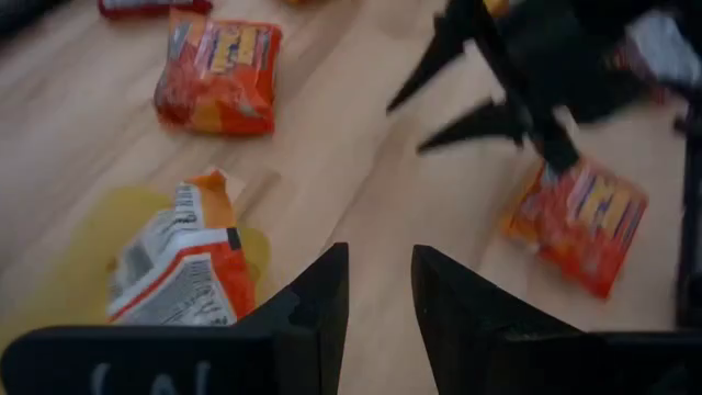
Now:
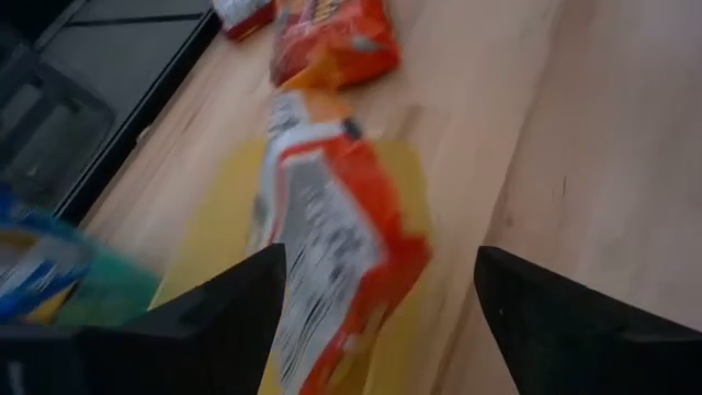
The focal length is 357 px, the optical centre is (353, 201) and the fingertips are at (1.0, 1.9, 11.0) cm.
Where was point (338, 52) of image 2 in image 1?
[225, 106]
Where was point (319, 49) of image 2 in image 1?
[209, 98]
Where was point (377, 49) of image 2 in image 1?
[258, 117]
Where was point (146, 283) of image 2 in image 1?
out of view
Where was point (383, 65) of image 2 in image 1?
[258, 128]
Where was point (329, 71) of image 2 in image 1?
[212, 118]
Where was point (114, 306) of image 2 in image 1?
out of view
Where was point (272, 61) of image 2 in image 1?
[160, 85]
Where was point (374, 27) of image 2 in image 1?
[260, 100]
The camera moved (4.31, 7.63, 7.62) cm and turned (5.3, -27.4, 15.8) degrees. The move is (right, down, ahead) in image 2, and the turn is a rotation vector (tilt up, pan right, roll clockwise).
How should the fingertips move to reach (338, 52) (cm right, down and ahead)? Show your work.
In image 1: (225, 106)
Lens distortion: small
Without the rotation = (225, 106) rotated by (-5.3, 27.4, -15.8) degrees = (385, 158)
Parallax in y = 158 − 52 = 106 px
Pixels from centre = 158 − 201 = -43 px
Depth = (focal length × move down − pixels from centre × move ahead) / parallax = (357 × 7.63 − (-43) × 7.62) / 106 = (2723.91 − (-327.66)) / 106 = 3051.57 / 106 = 28.8 cm
Right of the camera = (x − centre x) × depth / focal length = (338 − 353) × 28.8 / 357 = -1.2 cm
Down from the camera = (y − centre y) × depth / focal length = (52 − 201) × 28.8 / 357 = -12.0 cm
Offset = (right, down, depth) − fingertips = (-1.2, -12.0, 28.8) − (1.0, 1.9, 11.0) = (-2.2, -13.9, 17.8) cm
Between the fingers? no
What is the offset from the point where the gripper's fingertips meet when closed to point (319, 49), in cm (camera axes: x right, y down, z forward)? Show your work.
In image 1: (209, 98)
Lens distortion: small
Without the rotation = (209, 98) rotated by (-5.3, 27.4, -15.8) degrees = (370, 156)
Parallax in y = 156 − 49 = 107 px
Pixels from centre = 156 − 201 = -45 px
Depth = (focal length × move down − pixels from centre × move ahead) / parallax = (357 × 7.63 − (-45) × 7.62) / 107 = (2723.91 − (-342.9)) / 107 = 3066.81 / 107 = 28.7 cm
Right of the camera = (x − centre x) × depth / focal length = (319 − 353) × 28.7 / 357 = -2.7 cm
Down from the camera = (y − centre y) × depth / focal length = (49 − 201) × 28.7 / 357 = -12.2 cm
Offset = (right, down, depth) − fingertips = (-2.7, -12.2, 28.7) − (1.0, 1.9, 11.0) = (-3.7, -14.1, 17.7) cm
Between the fingers? no
